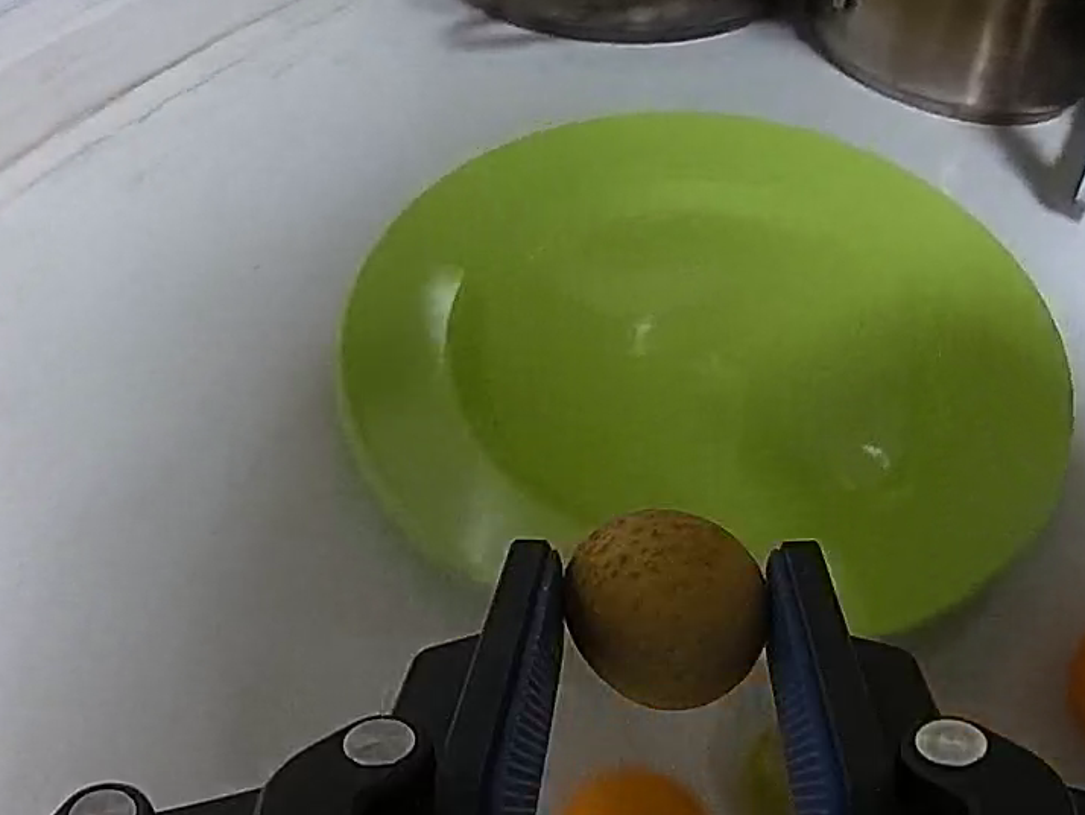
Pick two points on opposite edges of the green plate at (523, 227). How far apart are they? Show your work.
True span: about 21.8 cm
Edge pixels: (340, 316), (1072, 409)
Span in the image = sqrt((1072 - 340)^2 + (409 - 316)^2) = 738 px
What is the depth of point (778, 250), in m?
0.322
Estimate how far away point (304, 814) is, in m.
0.066
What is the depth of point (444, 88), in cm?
39.6
